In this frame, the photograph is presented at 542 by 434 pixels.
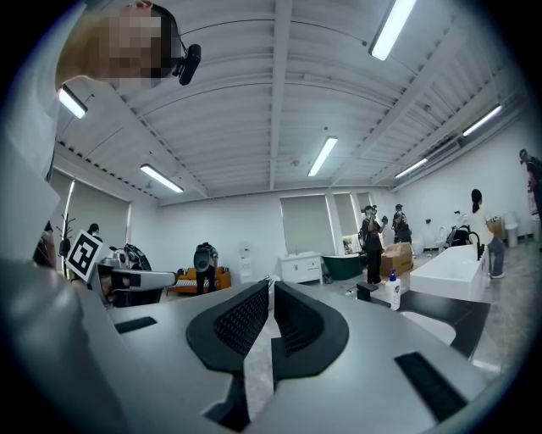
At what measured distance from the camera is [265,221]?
139.93 inches

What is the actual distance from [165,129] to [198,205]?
2.497 meters

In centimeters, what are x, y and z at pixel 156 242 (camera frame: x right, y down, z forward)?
(-372.4, 81.3, 322.6)

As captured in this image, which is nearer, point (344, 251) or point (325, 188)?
point (344, 251)

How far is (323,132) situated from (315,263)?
280.9 cm

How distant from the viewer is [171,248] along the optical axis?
323.6 centimetres

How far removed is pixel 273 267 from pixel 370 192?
424.2 centimetres

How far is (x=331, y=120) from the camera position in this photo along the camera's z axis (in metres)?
1.650

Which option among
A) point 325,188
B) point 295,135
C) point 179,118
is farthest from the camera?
point 325,188

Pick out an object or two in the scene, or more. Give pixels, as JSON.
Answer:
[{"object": "soap bottle", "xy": [392, 292]}]

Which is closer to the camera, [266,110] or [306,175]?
[266,110]

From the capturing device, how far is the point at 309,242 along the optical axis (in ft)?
11.723

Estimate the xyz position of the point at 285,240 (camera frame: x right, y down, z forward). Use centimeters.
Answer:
(38.5, 63.9, 352.2)

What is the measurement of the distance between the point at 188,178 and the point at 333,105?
3089 mm

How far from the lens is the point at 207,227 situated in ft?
11.282

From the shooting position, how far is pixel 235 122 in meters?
1.587

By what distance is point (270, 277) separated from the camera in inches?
99.05

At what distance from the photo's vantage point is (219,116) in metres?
1.436
